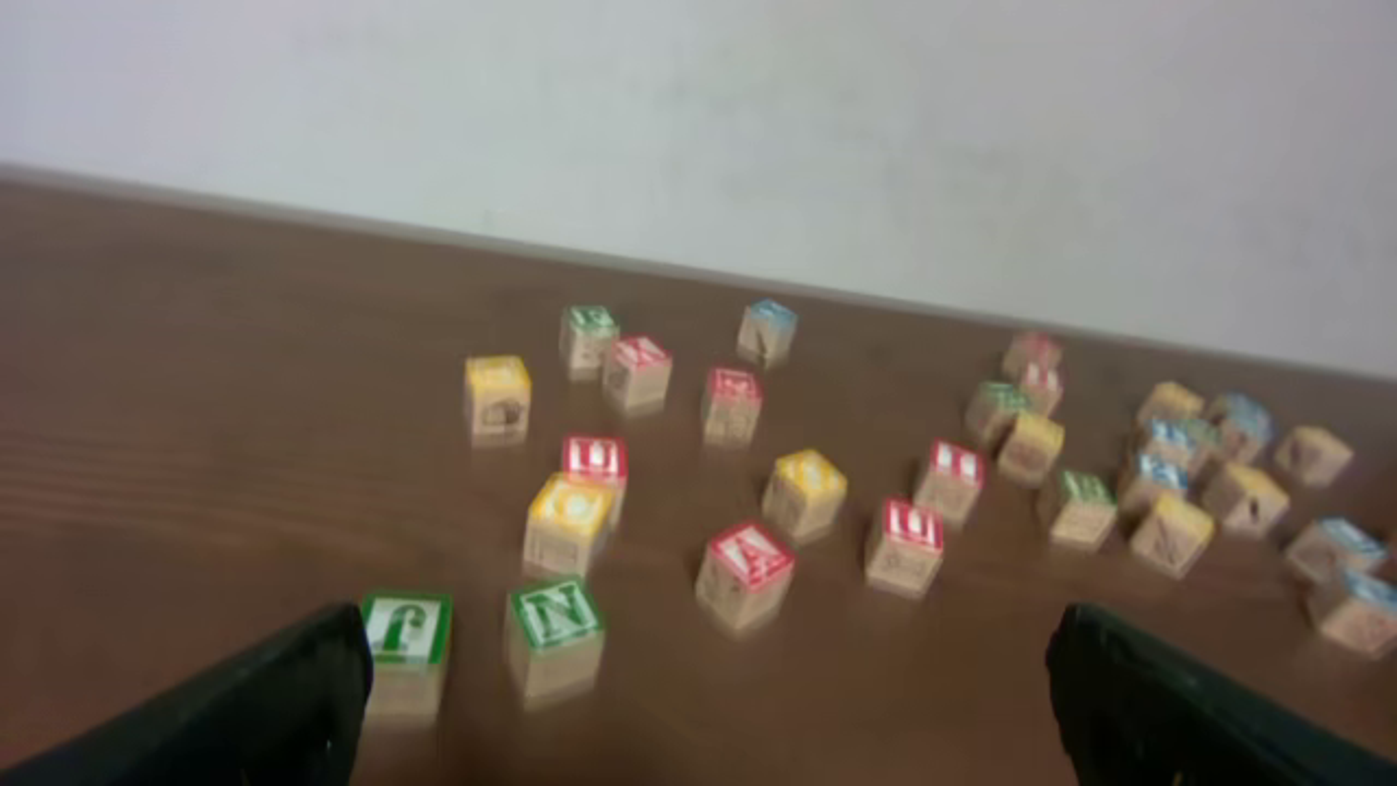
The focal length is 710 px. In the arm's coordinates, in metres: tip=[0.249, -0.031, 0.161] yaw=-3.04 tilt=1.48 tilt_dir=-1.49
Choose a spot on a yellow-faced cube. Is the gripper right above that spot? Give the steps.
Yellow-faced cube: at (496, 374)
Spot straight below the gripper: below the picture
Offset right in the picture ~ -0.082 m
Offset up in the picture ~ 0.267 m
Picture right, in the arm's axes = (cos(yaw), sin(yaw)) = (cos(-3.04), sin(-3.04)) = (-0.995, -0.101)
Picture up, in the arm's axes = (-sin(yaw), cos(yaw)) = (0.101, -0.995)
Move = offset right * picture right + offset up * picture up = -0.082 * (-0.995, -0.101) + 0.267 * (0.101, -0.995) = (0.109, -0.257) m
Goal = tip + move = (0.249, -0.031) + (0.109, -0.257) = (0.358, -0.288) m
Distance to move = sqrt(0.109**2 + (-0.257)**2) = 0.279 m
Lined up (within 0.02 m)? 0.279 >= 0.02, so no
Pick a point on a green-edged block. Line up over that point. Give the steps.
Green-edged block: at (404, 614)
Spot straight below the gripper: below the picture
Offset right in the picture ~ -0.075 m
Offset up in the picture ~ 0.108 m
Picture right, in the arm's axes = (cos(yaw), sin(yaw)) = (cos(-3.04), sin(-3.04)) = (-0.995, -0.101)
Picture up, in the arm's axes = (-sin(yaw), cos(yaw)) = (0.101, -0.995)
Move = offset right * picture right + offset up * picture up = -0.075 * (-0.995, -0.101) + 0.108 * (0.101, -0.995) = (0.086, -0.100) m
Goal = tip + move = (0.249, -0.031) + (0.086, -0.100) = (0.335, -0.131) m
Distance to move = sqrt(0.086**2 + (-0.100)**2) = 0.132 m
Lined up before moving (within 0.02 m)? 0.132 >= 0.02, so no
